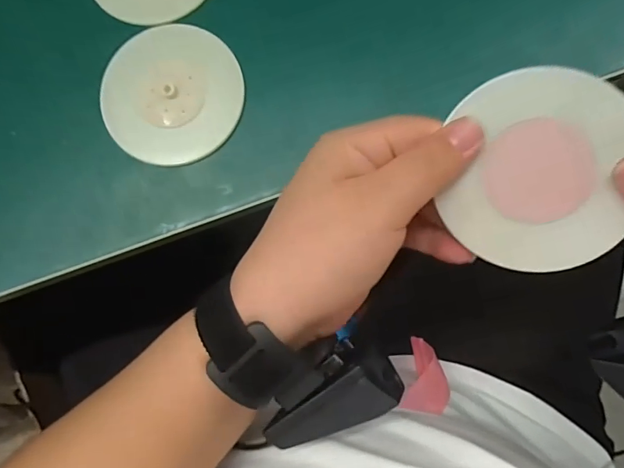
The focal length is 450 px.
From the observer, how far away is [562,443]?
38.0 centimetres

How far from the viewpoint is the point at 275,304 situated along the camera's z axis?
18.8 centimetres

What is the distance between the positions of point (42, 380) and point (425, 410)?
354mm

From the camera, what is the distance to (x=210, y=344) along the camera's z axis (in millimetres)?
193

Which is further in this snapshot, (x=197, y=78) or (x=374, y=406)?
(x=197, y=78)

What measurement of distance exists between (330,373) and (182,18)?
227 millimetres

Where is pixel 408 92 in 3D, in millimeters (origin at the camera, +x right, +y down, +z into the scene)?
(68, -99, 321)

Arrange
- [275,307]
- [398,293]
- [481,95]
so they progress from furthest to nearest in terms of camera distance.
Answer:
[398,293] → [481,95] → [275,307]

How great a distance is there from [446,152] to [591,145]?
0.205ft

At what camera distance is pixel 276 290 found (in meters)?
0.189

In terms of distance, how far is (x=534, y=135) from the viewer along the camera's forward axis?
206mm

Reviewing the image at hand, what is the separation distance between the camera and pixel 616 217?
197 mm

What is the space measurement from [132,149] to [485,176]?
197 millimetres

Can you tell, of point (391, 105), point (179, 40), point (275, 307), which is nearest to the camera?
point (275, 307)

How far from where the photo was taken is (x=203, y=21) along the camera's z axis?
0.912ft

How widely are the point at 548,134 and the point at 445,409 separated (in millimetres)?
218

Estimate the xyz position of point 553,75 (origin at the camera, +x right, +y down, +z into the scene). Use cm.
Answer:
(10.5, -6.9, 19.9)

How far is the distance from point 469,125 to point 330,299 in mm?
98

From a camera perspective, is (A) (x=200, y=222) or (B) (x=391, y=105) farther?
(B) (x=391, y=105)

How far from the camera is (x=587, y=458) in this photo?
37.8 cm

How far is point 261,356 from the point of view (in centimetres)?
19.0

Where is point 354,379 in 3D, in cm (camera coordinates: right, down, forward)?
(1.9, 6.6, 20.6)
